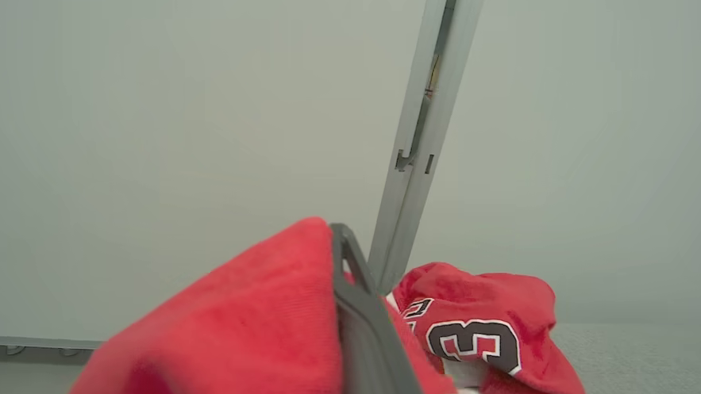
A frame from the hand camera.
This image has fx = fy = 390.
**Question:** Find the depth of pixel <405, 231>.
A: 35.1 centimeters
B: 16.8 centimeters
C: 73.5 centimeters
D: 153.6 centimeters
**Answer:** C

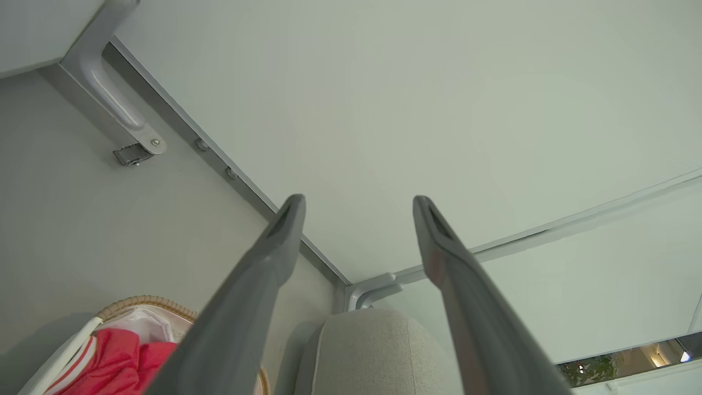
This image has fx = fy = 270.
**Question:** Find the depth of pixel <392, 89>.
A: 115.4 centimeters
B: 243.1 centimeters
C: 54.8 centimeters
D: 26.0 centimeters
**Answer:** C

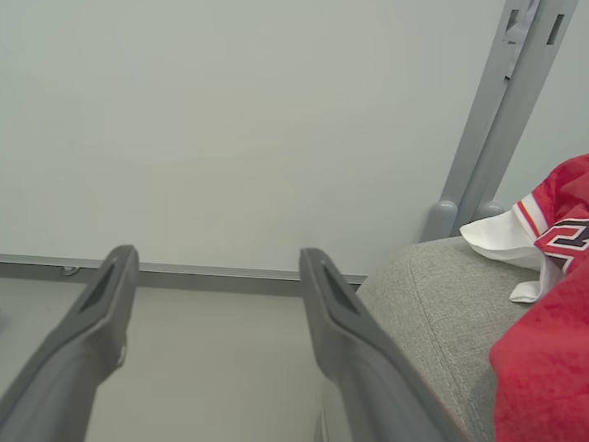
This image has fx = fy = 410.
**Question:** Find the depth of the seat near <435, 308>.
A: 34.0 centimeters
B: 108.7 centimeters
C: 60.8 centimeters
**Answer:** A

